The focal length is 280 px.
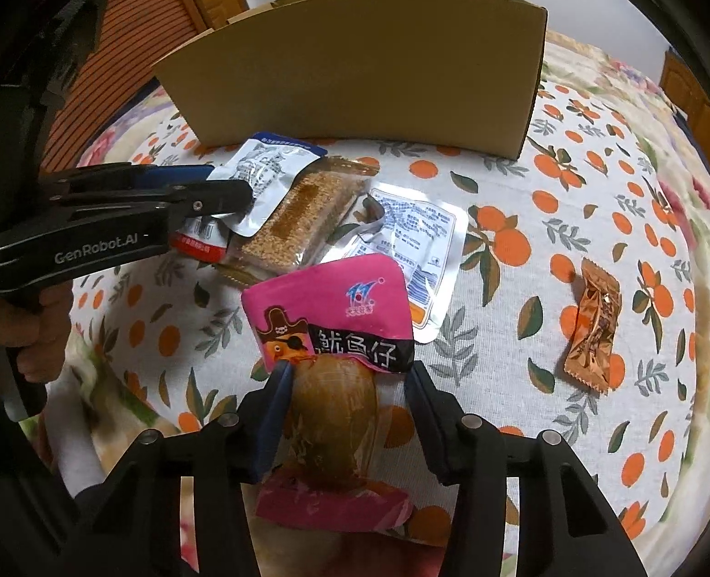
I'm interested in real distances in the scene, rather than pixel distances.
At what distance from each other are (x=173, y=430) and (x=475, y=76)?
289 millimetres

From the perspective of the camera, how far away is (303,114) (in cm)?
19.3

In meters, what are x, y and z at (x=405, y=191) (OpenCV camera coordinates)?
(0.032, -0.062, 0.171)

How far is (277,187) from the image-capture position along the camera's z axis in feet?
0.533

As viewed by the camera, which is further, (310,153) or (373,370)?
(310,153)

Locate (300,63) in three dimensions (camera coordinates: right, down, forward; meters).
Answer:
(-0.036, -0.155, 0.144)

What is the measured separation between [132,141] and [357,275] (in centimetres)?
51.6

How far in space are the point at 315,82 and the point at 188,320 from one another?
0.611 feet

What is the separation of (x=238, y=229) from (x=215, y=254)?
0.036 meters

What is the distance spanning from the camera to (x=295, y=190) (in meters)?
0.166

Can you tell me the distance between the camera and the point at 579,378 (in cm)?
10.2

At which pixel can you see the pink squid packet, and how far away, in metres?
(331, 312), 0.107 metres

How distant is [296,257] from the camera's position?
147 mm

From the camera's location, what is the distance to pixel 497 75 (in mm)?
116

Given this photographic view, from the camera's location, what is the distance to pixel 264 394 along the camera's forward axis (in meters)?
0.087

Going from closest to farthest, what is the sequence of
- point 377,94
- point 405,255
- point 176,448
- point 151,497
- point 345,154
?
point 151,497, point 176,448, point 405,255, point 377,94, point 345,154

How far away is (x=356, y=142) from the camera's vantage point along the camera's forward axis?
0.206 metres

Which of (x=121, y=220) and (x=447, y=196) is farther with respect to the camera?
(x=447, y=196)
